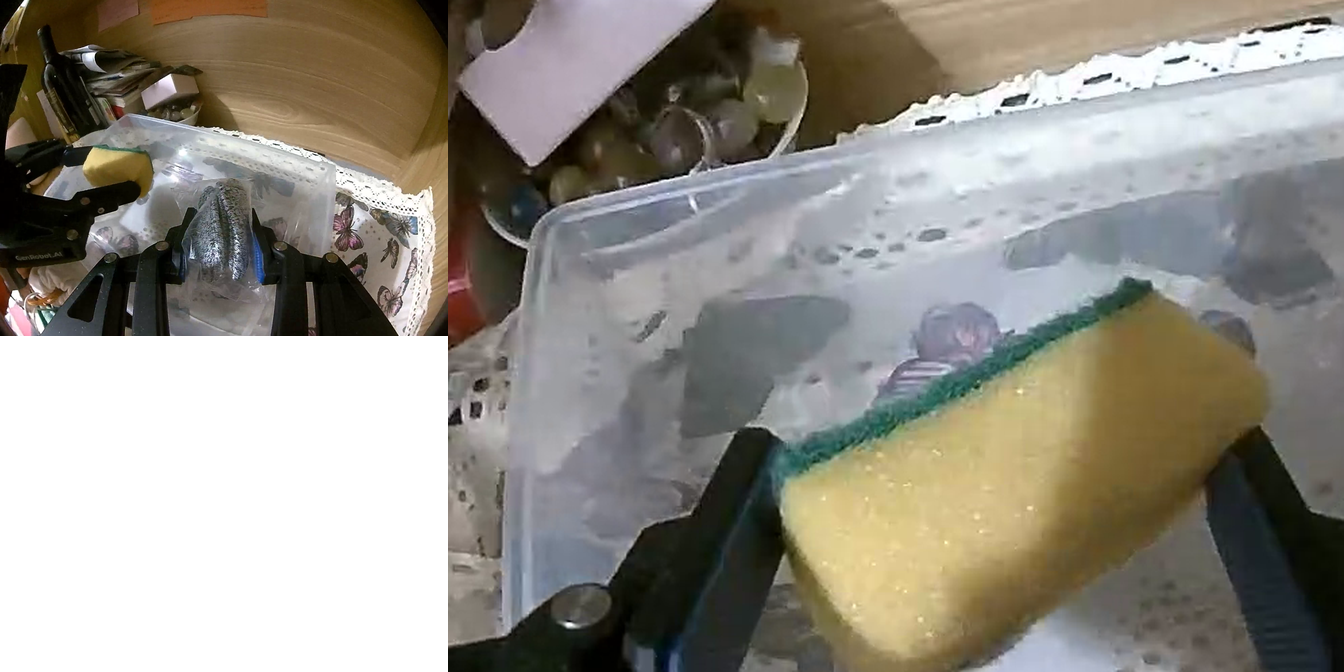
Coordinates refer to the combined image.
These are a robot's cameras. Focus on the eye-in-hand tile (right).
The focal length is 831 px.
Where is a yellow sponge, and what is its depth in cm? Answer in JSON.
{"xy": [1018, 467], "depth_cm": 9.8}
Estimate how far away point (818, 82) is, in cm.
31.2
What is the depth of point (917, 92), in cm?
33.3
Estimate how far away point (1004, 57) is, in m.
0.337
